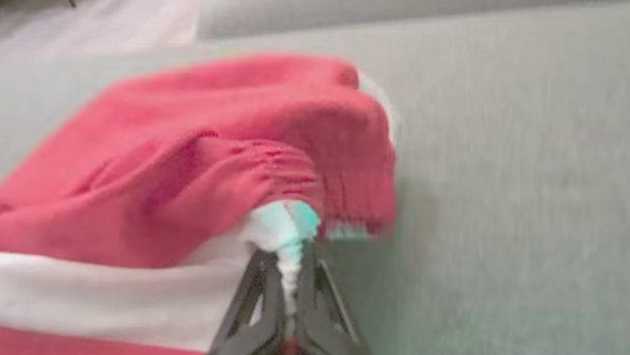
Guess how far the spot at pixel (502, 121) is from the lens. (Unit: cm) 23
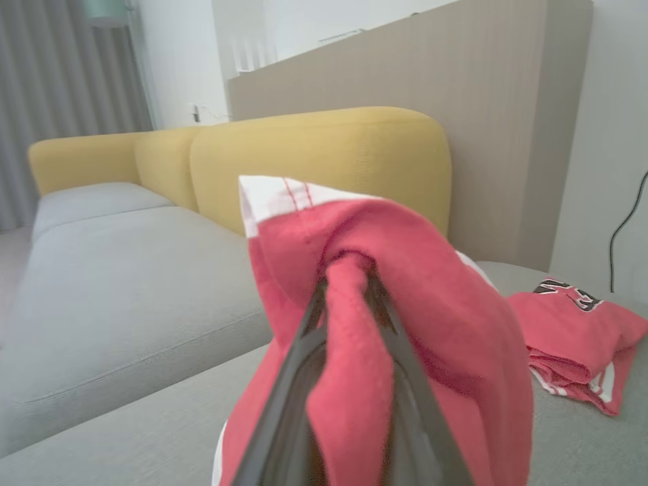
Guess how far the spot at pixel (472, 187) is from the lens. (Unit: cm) 76
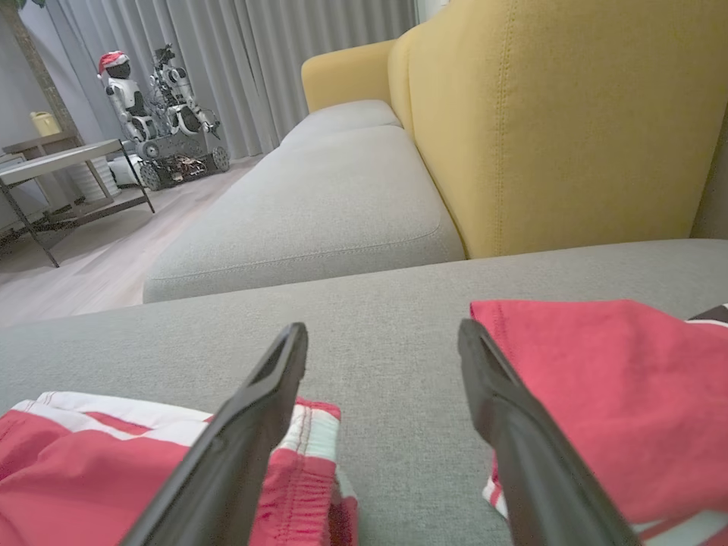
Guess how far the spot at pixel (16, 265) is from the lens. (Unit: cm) 201
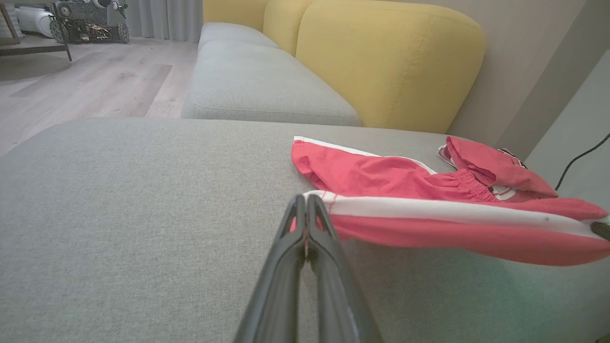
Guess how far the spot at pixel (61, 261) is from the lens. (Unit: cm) 20
